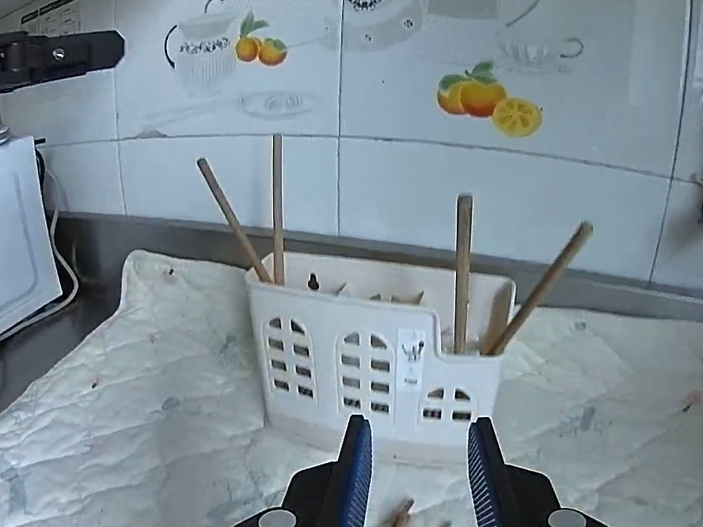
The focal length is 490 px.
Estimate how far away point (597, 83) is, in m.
0.389
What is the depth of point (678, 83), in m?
0.366
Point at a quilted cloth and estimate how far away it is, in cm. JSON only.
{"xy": [145, 437], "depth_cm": 37.8}
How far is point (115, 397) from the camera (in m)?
0.419
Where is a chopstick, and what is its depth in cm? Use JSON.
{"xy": [536, 294], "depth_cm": 30.3}
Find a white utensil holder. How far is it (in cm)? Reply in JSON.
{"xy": [338, 351], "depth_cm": 34.9}
